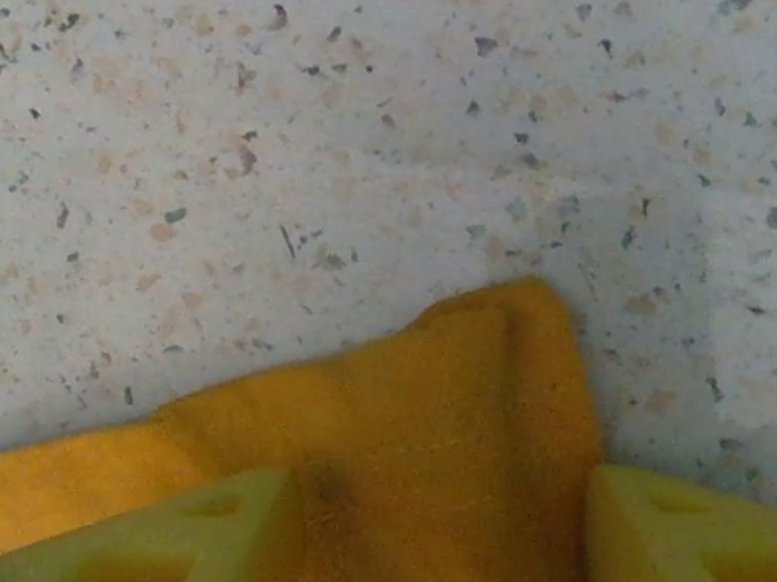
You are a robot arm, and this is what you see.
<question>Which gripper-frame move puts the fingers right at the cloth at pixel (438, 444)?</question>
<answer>In the end effector's own frame, reaching the cloth takes a move of 0.0 centimeters left, 0.5 centimeters up and 0.5 centimeters forward.</answer>
